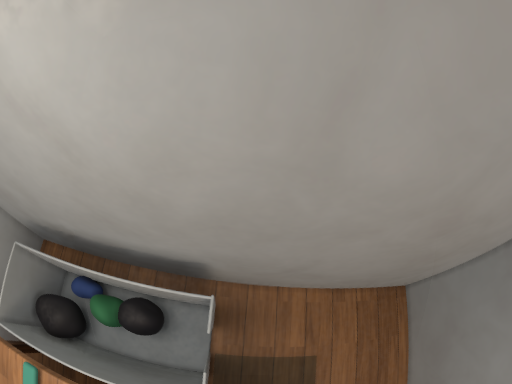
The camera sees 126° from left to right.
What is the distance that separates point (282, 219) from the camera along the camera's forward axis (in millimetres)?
677

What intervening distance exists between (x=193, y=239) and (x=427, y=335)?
2103 mm

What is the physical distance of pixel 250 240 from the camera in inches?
33.36

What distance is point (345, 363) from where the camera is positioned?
4.743 ft

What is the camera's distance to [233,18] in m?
0.225

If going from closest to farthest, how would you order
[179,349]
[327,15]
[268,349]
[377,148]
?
[327,15] → [377,148] → [179,349] → [268,349]

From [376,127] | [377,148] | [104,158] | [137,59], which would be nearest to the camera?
[137,59]

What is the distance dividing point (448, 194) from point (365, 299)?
5.366 ft

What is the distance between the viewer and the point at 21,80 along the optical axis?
0.256 metres

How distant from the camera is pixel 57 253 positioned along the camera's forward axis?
4.924 feet

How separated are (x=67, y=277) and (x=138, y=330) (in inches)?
34.65

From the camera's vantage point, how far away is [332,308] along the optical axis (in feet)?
5.556

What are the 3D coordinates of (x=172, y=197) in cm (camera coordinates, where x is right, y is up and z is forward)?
(-22.8, -1.5, 61.0)

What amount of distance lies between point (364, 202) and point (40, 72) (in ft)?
2.581

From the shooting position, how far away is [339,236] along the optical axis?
0.771m

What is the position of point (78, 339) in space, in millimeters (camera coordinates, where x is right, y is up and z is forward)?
(-1368, -1137, 1166)

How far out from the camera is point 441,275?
144.3 centimetres

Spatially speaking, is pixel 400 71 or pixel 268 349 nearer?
pixel 400 71

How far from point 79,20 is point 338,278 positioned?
1.672m

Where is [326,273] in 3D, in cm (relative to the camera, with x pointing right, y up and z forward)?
(41.8, -48.3, 128.0)

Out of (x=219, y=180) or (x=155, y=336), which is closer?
(x=219, y=180)

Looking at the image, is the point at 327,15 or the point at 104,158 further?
the point at 104,158

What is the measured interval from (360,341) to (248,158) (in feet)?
6.401
